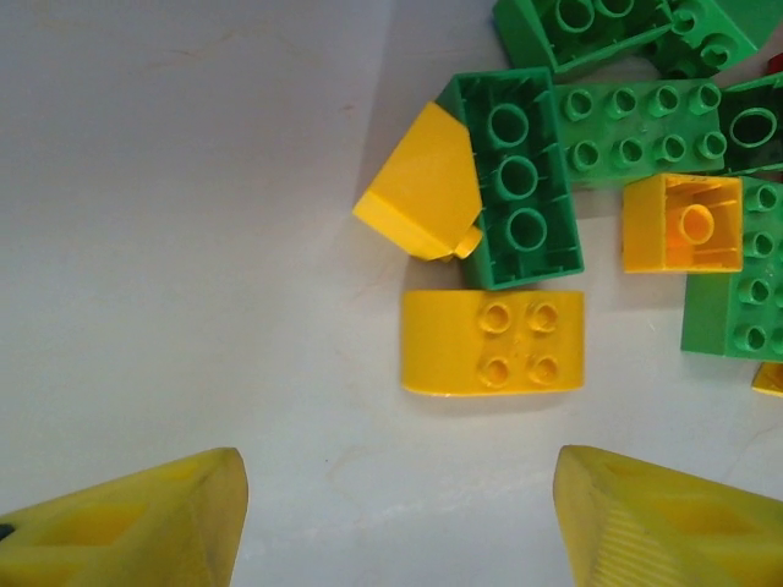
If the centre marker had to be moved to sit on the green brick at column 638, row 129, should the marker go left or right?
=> right
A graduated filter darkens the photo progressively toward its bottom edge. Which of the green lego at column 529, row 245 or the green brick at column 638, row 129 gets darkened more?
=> the green lego
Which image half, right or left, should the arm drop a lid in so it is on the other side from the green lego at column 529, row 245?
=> left
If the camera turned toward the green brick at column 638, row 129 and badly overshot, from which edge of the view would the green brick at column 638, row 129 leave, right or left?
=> left
